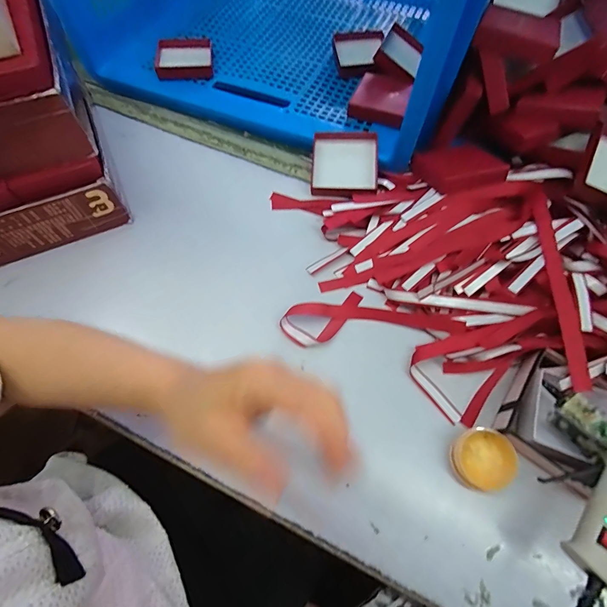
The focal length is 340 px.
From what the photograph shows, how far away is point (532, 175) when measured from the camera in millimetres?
442

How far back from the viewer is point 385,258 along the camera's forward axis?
16.81 inches

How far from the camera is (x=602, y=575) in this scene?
9.78 inches

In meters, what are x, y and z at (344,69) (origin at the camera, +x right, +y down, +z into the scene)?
(0.069, -0.398, 0.575)

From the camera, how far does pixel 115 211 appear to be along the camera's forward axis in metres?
0.434

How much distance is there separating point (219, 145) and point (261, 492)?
0.481 m

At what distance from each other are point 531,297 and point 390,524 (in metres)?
0.283

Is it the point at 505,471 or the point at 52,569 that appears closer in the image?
the point at 52,569

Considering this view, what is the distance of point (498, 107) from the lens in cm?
42.4

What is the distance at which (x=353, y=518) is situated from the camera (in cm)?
31.3

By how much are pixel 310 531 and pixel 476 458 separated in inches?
6.73

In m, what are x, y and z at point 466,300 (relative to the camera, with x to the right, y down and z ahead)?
(0.188, -0.004, 0.391)

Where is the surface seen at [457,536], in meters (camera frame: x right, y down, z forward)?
(0.142, 0.214, 0.310)

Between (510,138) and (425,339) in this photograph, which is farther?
(510,138)

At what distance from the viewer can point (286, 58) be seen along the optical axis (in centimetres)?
60.7

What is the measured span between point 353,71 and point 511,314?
0.477 m

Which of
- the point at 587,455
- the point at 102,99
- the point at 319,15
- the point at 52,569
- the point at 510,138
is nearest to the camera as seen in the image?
the point at 52,569

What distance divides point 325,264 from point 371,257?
0.194ft

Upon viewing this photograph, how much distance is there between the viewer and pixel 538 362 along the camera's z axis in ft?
1.134

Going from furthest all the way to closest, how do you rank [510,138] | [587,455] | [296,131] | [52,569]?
[296,131], [510,138], [587,455], [52,569]

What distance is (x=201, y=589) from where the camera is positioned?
0.389 meters

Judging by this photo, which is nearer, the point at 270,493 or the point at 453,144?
the point at 270,493

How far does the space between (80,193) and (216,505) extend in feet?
1.381
